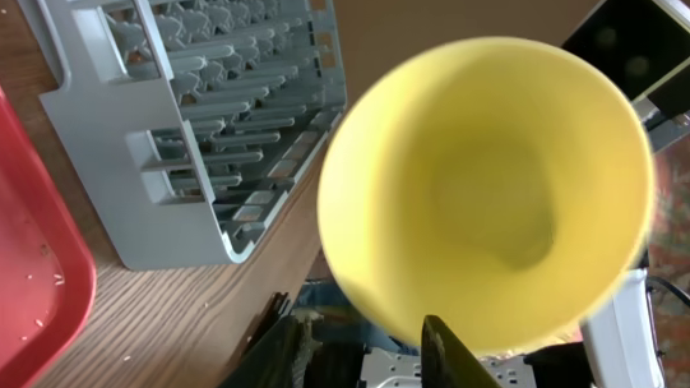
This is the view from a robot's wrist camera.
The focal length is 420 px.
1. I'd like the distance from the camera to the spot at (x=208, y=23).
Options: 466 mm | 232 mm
466 mm
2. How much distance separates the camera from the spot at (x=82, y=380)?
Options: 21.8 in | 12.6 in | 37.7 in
12.6 in
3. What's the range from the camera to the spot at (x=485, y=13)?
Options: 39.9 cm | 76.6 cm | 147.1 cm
76.6 cm
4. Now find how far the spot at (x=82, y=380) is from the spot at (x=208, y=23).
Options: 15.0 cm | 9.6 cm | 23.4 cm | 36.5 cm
36.5 cm
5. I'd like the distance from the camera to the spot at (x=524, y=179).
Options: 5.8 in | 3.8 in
5.8 in
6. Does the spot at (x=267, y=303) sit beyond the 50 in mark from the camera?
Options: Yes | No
No
